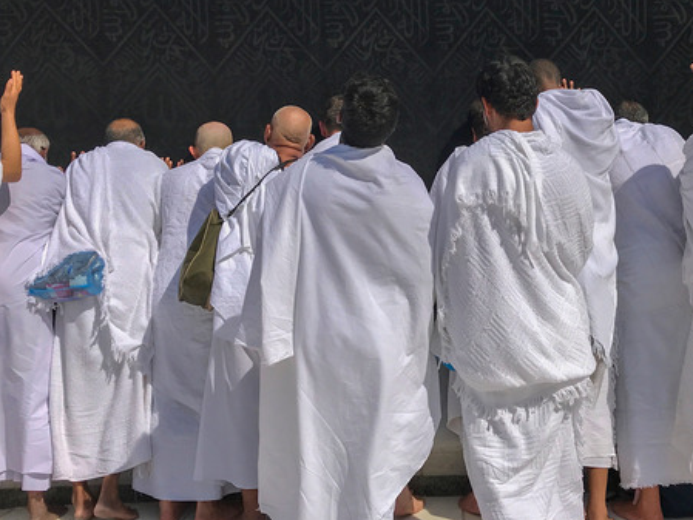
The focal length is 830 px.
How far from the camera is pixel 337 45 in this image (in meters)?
4.61

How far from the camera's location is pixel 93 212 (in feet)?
11.7

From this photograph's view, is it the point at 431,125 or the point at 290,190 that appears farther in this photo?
the point at 431,125

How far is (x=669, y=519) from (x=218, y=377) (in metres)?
1.92

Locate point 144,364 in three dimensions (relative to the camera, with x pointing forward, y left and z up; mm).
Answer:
(3543, 843, -441)

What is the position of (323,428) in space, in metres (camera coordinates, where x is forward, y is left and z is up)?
(2.66, 0.07, -0.54)

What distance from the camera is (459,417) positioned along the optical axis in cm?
299

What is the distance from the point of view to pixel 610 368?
3.17m

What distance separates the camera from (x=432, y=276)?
2.69 metres

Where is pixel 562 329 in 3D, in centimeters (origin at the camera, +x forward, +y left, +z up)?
(261, -70, -22)

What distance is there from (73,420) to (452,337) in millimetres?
1748

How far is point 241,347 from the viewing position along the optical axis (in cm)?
329

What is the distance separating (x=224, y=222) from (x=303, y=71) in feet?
5.45

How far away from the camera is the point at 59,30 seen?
4752 mm

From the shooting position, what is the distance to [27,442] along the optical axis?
3497 millimetres

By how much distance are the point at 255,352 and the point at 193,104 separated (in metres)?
1.97

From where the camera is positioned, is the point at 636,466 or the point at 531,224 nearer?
the point at 531,224

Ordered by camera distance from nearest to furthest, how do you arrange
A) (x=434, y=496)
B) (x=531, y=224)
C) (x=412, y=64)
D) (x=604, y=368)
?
(x=531, y=224) → (x=604, y=368) → (x=434, y=496) → (x=412, y=64)

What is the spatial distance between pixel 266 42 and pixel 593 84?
6.03 ft

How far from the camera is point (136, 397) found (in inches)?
140

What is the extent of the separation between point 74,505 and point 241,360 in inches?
41.8

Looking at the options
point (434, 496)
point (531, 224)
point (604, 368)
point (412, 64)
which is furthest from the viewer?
point (412, 64)

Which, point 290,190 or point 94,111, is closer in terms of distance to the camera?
point 290,190
